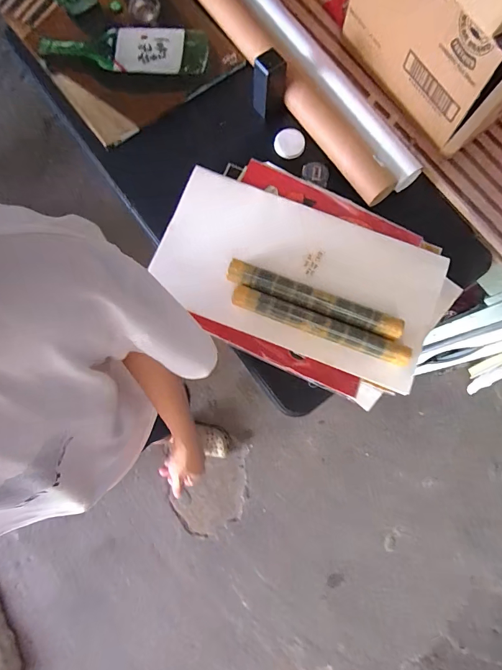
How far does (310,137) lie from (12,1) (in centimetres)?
82.2

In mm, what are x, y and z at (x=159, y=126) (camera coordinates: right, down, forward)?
(-217, -496, 846)

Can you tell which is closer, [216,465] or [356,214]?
[356,214]

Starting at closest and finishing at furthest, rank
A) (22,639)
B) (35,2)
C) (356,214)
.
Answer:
(356,214) < (35,2) < (22,639)

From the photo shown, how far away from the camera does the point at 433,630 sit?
1.312m

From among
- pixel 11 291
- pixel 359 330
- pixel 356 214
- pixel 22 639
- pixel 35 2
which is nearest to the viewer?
pixel 11 291

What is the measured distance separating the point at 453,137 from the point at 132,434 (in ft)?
2.881

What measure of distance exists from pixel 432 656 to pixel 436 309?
1376 mm

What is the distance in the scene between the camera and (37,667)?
4.234 feet

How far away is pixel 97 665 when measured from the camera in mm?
1305

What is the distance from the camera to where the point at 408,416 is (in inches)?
56.66

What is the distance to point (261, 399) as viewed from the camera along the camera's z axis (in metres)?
1.453

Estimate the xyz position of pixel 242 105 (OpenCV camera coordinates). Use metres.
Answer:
(-0.020, -0.551, 0.855)

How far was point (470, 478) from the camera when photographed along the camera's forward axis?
1407 millimetres

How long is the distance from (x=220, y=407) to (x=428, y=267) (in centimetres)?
94.8

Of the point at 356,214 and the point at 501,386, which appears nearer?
the point at 356,214

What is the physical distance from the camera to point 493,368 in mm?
1269

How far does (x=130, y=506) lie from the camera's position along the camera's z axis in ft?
4.570

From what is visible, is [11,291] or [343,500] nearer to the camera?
[11,291]

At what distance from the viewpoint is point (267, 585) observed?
134.9cm

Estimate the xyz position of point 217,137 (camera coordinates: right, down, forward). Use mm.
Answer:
(-80, -475, 854)

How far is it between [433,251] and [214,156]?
55.5cm

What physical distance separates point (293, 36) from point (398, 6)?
0.244 metres
